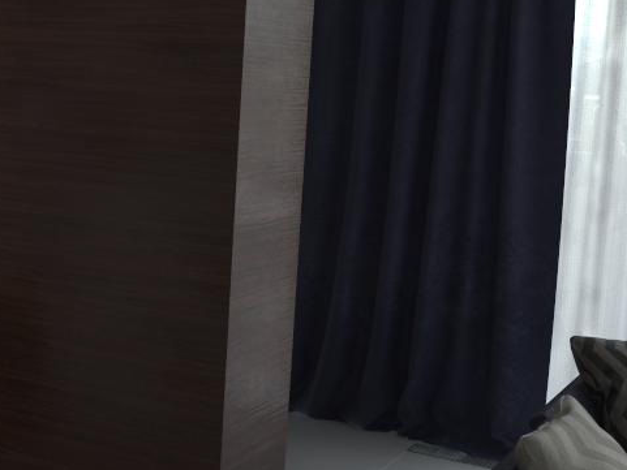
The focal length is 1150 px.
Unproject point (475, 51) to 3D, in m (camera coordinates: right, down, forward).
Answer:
(0.65, -0.74, 4.69)

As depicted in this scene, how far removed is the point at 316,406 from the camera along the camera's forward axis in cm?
508

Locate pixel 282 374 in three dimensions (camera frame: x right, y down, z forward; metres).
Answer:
(-0.10, 0.46, 3.78)

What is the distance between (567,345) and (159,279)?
198 cm

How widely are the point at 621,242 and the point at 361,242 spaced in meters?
1.05

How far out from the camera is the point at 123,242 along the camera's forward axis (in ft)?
11.6

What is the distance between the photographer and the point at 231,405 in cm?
347

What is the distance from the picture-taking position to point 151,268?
3.49 m

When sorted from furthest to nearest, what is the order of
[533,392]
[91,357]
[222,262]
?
[533,392], [91,357], [222,262]

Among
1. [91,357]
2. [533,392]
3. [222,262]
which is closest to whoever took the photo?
[222,262]

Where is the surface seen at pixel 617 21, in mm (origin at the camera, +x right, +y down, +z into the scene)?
(1150, -814, 4474)

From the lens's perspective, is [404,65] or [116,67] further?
[404,65]

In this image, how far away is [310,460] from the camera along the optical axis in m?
4.55

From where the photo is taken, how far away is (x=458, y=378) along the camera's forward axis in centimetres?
485

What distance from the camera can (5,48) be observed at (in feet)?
12.0

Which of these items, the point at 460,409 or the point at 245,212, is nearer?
the point at 245,212

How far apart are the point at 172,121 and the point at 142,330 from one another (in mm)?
652

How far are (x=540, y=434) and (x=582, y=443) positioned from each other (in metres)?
0.14

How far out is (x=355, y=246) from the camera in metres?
4.95

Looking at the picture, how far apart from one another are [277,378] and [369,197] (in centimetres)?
141

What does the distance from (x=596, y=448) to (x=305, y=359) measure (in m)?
2.44

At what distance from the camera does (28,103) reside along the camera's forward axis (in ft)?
11.9

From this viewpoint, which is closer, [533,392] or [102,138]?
[102,138]
